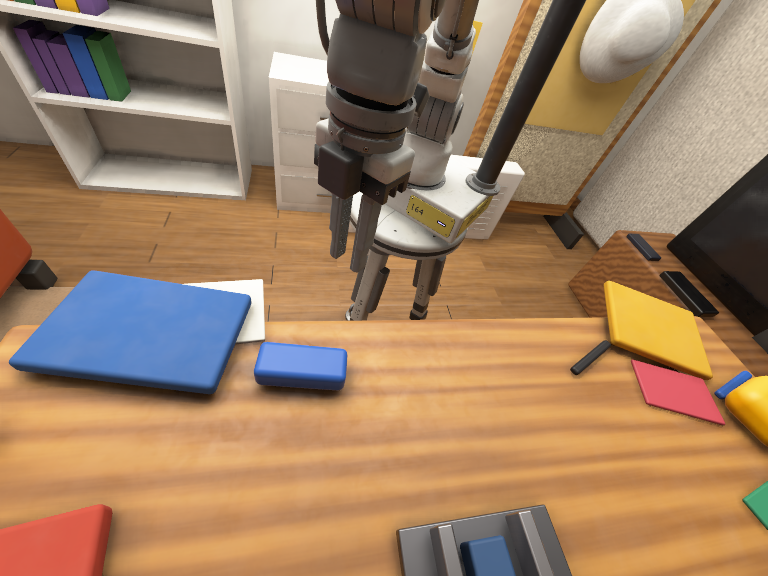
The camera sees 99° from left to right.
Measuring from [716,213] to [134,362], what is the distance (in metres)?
2.160

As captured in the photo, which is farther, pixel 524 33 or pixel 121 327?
pixel 524 33

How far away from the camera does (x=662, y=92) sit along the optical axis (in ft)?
6.793

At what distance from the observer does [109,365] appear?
1.520 feet

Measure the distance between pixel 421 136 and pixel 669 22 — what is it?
1.509 m

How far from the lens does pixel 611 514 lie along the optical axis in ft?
1.629

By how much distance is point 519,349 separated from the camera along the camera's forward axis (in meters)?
0.667

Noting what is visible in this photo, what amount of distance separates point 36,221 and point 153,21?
109.8 cm

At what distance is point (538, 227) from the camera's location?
243.5 cm

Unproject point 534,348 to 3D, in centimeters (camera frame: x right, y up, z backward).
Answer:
(30.9, -12.4, -67.6)

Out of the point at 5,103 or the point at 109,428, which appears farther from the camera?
the point at 5,103

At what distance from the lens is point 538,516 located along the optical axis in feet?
1.507

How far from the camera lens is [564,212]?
2.346 metres

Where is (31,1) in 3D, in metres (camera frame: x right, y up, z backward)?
(-1.364, 1.109, -1.274)

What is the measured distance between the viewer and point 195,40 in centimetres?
138.9

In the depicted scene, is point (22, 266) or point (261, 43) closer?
point (22, 266)

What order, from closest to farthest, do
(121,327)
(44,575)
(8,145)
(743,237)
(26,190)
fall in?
1. (44,575)
2. (121,327)
3. (743,237)
4. (26,190)
5. (8,145)

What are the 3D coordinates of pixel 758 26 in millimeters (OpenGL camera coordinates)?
(1739, 1215, -1530)

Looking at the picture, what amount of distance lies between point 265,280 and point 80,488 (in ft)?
4.228

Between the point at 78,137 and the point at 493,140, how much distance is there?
2193mm

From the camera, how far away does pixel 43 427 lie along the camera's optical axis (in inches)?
17.02

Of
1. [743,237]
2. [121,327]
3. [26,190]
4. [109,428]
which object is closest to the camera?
[109,428]

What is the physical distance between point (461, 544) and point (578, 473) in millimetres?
243
